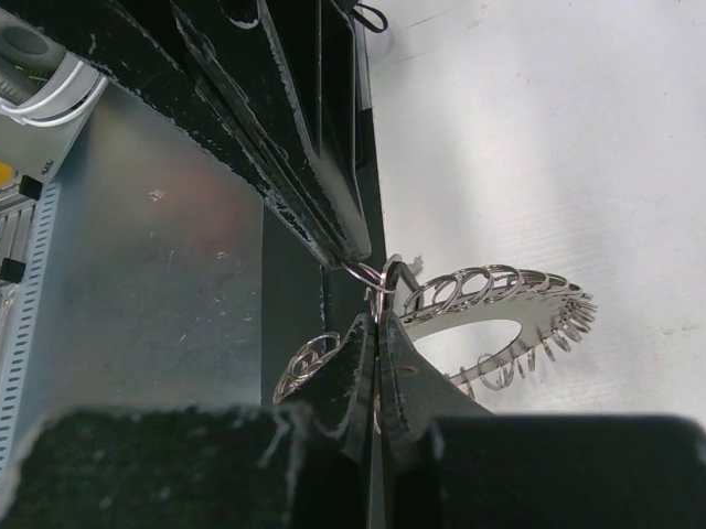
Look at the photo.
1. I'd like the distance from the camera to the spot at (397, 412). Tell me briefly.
About 0.075 m from the camera.
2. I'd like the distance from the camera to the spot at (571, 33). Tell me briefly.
About 0.402 m from the camera.
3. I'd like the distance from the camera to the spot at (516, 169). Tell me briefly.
About 0.385 m from the camera.
